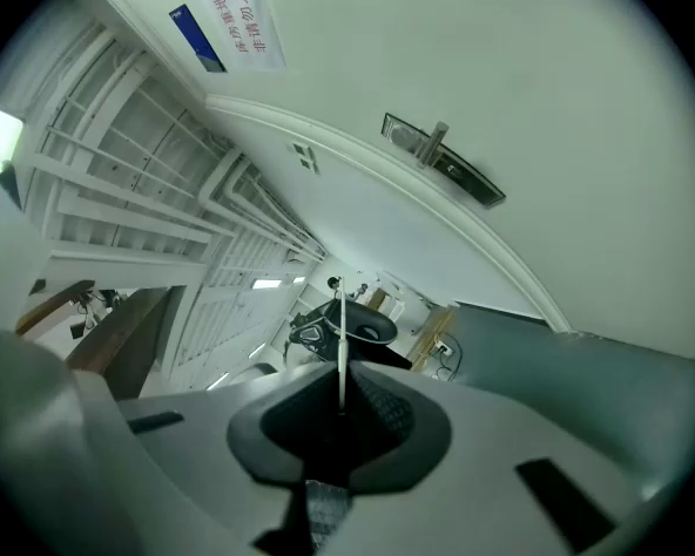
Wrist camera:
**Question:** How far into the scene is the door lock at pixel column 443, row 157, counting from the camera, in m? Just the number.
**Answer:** 0.324

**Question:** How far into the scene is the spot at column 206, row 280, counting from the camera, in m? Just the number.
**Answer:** 1.630

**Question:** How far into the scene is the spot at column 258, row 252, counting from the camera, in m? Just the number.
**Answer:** 2.629

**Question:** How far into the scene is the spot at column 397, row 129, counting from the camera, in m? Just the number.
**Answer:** 0.328

